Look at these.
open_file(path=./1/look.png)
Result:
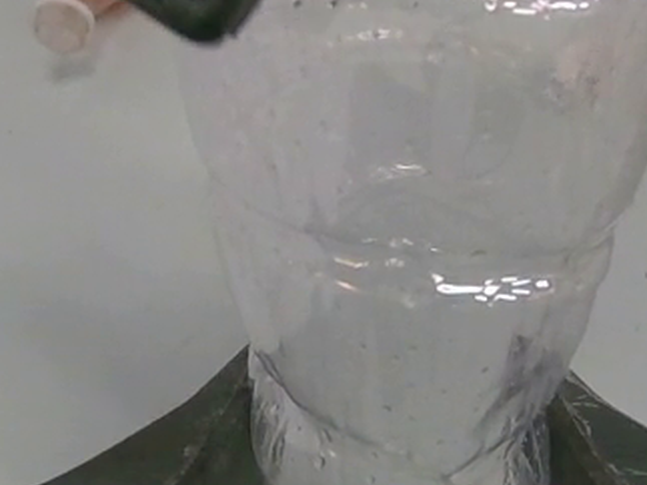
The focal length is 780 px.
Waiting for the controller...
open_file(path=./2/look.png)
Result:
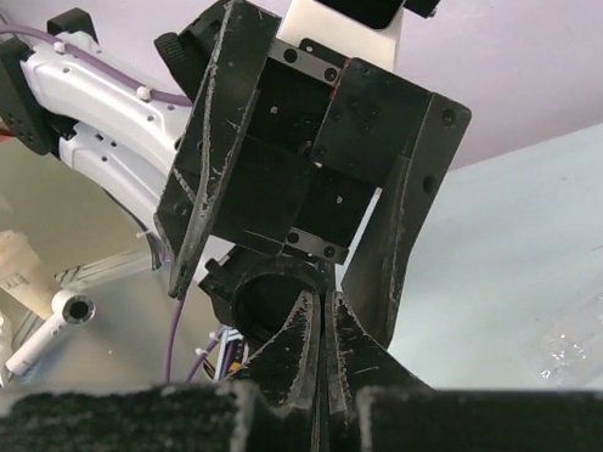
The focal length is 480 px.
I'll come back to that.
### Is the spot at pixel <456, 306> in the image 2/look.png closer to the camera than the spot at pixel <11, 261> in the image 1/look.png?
No.

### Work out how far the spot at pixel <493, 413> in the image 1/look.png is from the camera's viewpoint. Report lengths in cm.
~11.2 centimeters.

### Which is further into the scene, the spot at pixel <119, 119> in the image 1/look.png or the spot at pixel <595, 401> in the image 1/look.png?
The spot at pixel <119, 119> in the image 1/look.png.

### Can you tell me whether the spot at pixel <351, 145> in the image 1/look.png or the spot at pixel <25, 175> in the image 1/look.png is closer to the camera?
The spot at pixel <351, 145> in the image 1/look.png.

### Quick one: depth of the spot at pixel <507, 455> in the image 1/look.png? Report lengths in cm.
~11.4 centimeters.

